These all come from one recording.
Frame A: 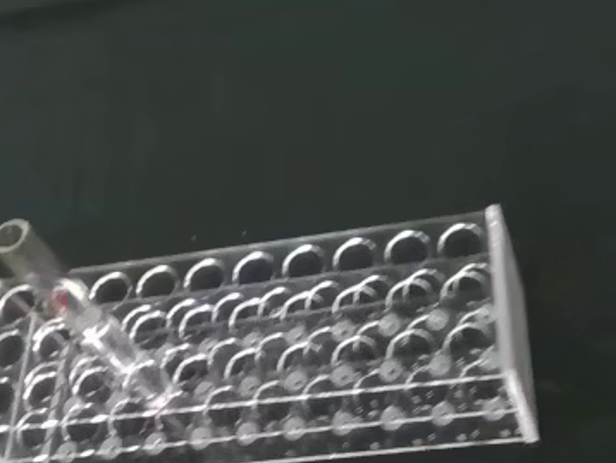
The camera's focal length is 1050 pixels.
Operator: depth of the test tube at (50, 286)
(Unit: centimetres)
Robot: 44.3 cm
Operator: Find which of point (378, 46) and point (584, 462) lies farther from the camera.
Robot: point (378, 46)
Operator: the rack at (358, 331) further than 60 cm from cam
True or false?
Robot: false
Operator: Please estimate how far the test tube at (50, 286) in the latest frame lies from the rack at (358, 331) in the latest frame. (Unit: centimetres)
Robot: 13.5 cm
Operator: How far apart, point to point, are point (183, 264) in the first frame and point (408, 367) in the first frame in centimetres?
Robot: 11.6 cm
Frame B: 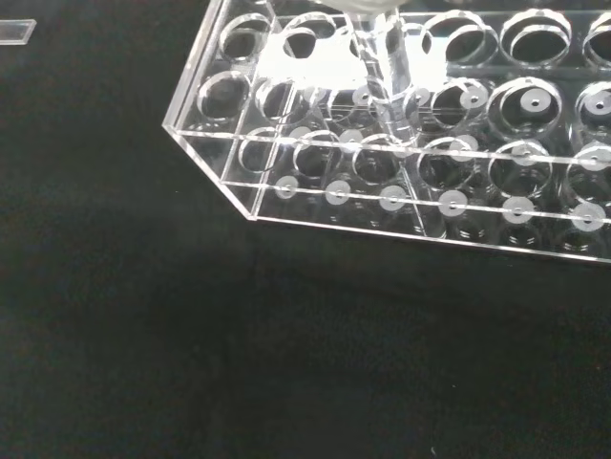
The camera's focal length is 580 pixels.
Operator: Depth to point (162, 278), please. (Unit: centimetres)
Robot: 26.0 cm
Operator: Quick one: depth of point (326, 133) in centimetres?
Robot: 25.6 cm
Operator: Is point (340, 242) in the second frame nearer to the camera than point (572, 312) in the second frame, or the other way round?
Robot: point (572, 312) in the second frame
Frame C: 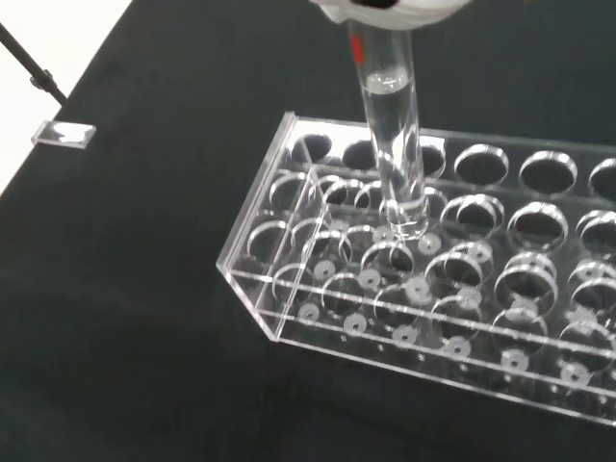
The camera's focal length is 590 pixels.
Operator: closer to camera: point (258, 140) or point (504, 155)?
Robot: point (504, 155)
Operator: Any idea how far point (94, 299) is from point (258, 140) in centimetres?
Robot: 13.2 cm
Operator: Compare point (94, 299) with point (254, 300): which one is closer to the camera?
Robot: point (254, 300)
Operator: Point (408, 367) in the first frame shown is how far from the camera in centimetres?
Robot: 46.1 cm
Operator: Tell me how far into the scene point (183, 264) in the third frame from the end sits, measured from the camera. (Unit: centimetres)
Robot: 49.3 cm
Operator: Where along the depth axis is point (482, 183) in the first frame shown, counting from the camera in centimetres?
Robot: 54.7 cm
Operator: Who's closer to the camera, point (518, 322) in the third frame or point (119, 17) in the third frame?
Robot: point (518, 322) in the third frame
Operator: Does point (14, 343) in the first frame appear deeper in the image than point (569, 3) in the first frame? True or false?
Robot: false
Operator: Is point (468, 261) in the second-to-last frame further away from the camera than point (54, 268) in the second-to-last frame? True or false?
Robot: false
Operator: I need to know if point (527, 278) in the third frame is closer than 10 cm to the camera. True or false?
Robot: false
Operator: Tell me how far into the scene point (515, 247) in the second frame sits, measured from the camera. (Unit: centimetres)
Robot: 21.8 cm
